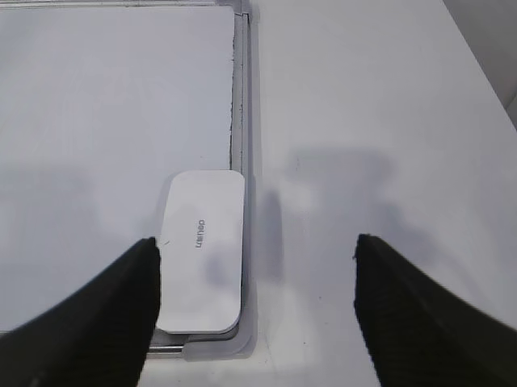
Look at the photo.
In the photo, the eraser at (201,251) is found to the left of the gripper.
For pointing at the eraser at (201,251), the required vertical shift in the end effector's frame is down.
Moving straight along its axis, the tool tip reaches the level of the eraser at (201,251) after 137 millimetres.
